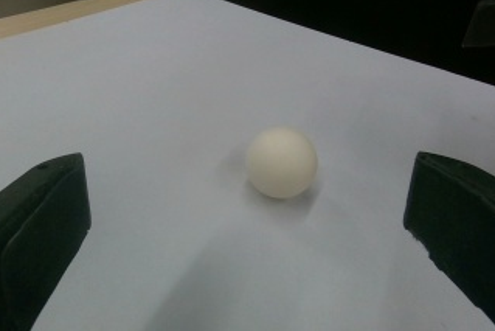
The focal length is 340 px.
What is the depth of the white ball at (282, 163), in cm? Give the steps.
Real size ~ 3.8 cm
Edges: (282, 128), (282, 198)
Apparent size = 198 - 128 = 70 px
Depth = focal length * real size / apparent size = 340 * 3.8 / 70 = 18.5 cm
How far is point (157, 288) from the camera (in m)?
0.15
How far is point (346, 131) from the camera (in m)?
0.26
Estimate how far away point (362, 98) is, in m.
0.30
